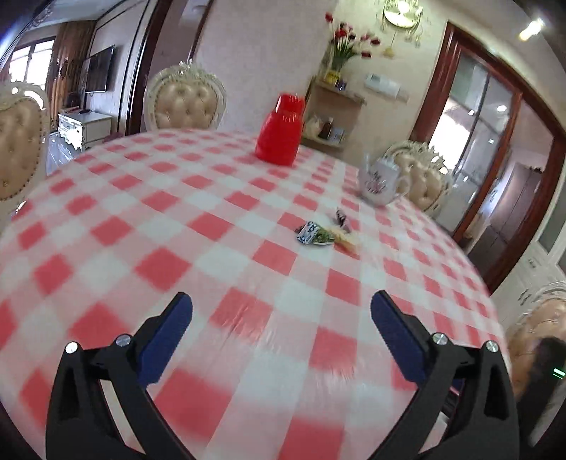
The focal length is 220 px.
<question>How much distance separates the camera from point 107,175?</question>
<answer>34.1 centimetres</answer>
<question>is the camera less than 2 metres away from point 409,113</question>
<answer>Yes</answer>
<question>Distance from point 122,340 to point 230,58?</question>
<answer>169.3 centimetres</answer>
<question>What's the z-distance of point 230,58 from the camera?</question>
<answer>114.3 centimetres</answer>
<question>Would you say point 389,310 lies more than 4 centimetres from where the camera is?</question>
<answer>Yes</answer>
